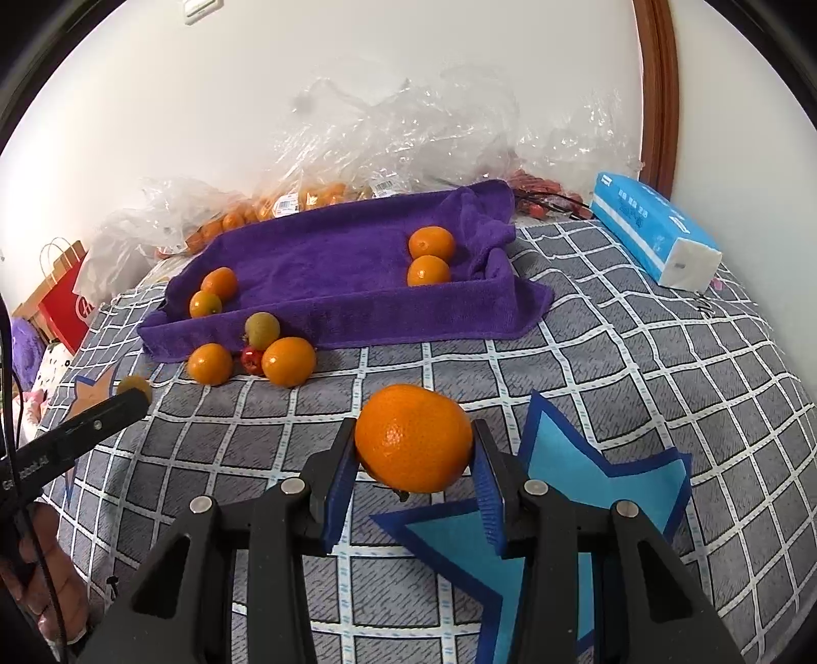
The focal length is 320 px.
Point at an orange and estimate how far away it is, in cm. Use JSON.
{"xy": [412, 434], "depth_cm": 9.5}
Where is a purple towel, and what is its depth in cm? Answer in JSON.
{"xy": [330, 270], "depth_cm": 29.1}
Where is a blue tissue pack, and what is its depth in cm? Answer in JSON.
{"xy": [665, 240], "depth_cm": 20.0}
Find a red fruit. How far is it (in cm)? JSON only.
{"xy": [250, 358], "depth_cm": 19.7}
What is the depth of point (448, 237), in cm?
26.0
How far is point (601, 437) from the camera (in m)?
0.143
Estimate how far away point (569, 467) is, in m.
0.135
